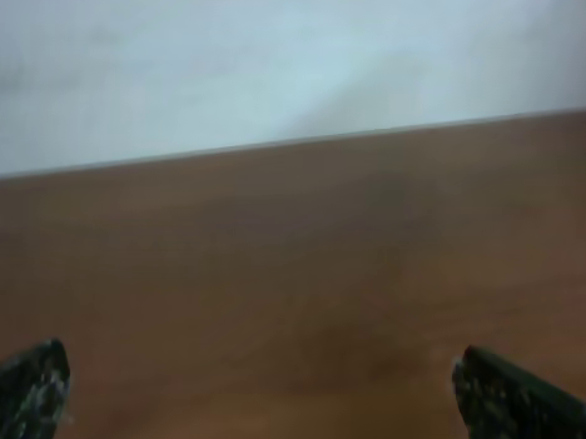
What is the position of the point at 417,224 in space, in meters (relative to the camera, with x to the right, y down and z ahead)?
(0.132, 0.005, 0.443)

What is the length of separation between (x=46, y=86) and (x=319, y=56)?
0.369 meters

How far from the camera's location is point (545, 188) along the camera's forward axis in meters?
0.511

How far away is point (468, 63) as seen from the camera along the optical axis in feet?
2.150

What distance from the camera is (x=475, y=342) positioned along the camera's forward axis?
309 mm

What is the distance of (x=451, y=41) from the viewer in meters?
0.628

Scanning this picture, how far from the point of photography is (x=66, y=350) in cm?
29.5

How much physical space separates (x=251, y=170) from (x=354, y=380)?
344mm

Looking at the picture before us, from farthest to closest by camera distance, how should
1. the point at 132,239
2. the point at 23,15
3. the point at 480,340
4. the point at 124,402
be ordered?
the point at 23,15 > the point at 132,239 > the point at 480,340 > the point at 124,402

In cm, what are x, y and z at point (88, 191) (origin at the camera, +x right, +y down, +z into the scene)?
(-26.4, -3.6, 50.8)

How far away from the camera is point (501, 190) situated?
50.8cm

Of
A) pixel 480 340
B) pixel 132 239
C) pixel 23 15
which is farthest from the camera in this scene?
pixel 23 15

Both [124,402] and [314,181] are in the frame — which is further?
[314,181]

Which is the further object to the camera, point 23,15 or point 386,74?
point 386,74

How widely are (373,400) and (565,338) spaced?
0.161 m

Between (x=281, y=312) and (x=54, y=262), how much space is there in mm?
233

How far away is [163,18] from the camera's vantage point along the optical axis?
0.504 meters

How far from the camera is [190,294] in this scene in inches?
13.74

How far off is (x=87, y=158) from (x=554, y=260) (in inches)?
22.81

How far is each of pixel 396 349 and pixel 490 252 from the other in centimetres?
16.5

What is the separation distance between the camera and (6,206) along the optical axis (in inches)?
18.66

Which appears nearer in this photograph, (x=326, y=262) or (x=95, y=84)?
(x=326, y=262)

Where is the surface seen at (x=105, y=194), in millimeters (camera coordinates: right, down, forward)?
(-237, -32, 502)
